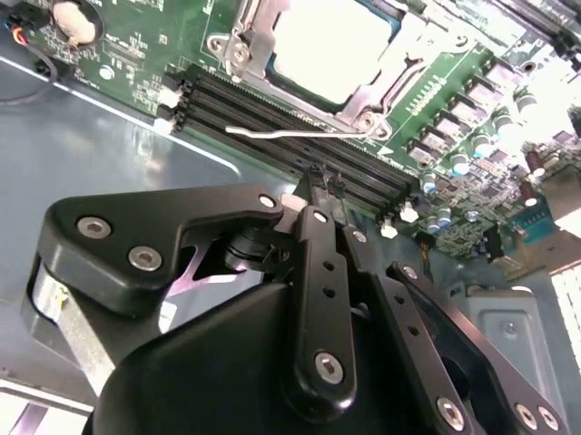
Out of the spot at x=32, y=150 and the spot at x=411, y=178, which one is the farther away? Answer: the spot at x=411, y=178
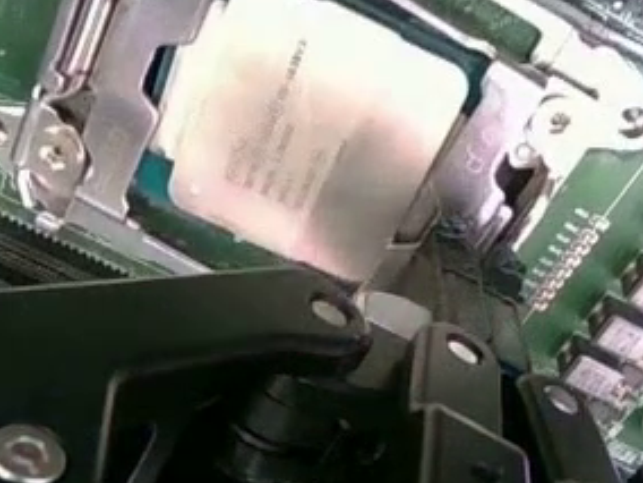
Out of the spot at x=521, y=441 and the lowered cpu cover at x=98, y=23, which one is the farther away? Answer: the lowered cpu cover at x=98, y=23
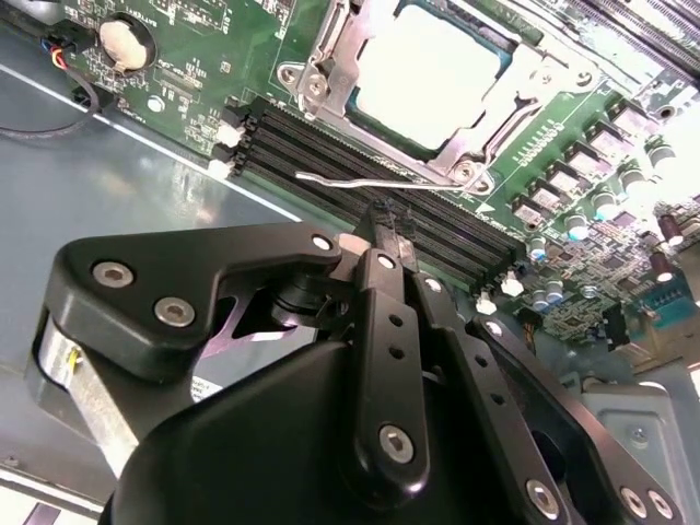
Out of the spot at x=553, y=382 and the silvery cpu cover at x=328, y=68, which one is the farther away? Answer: the silvery cpu cover at x=328, y=68
